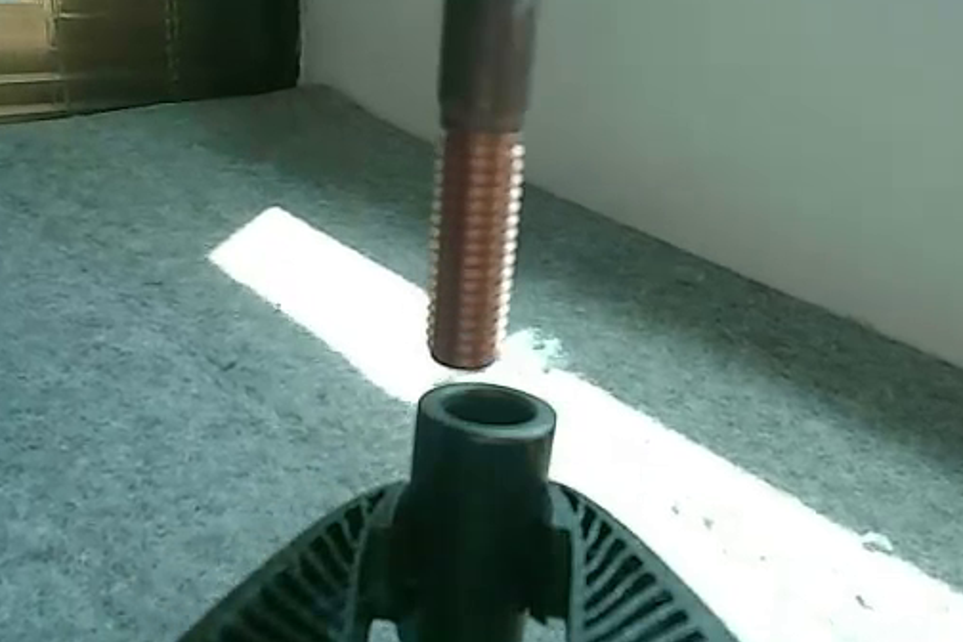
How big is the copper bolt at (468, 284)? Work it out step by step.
True size: about 2.8 cm
Edge pixels: (460, 368), (483, 134)
Size in the image = sqrt((483 - 460)^2 + (368 - 134)^2) = 235 px
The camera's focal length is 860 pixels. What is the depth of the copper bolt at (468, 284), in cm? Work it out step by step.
Depth = focal length * true size / size in the image = 860 * 2.8 / 235 = 10.2 cm
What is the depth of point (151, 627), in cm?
26.2
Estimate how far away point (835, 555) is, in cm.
32.3
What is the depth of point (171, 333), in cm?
40.3
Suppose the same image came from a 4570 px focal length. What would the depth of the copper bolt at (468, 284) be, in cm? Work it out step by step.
Depth = focal length * true size / size in the image = 4570 * 2.8 / 235 = 54.5 cm
